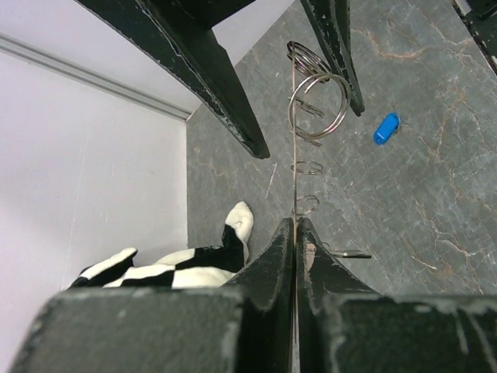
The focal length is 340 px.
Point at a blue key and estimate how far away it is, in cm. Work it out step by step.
Position in the image: (389, 124)
Endpoints: (376, 143), (396, 115)
Apparent size = sqrt((396 - 376)^2 + (143 - 115)^2) = 34 px
Actual size: about 4.7 cm
Distance from the camera = focal length * actual size / apparent size = 340 * 4.7 / 34 = 47.0 cm
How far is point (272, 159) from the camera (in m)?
0.655
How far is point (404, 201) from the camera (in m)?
0.436
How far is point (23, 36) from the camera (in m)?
0.747
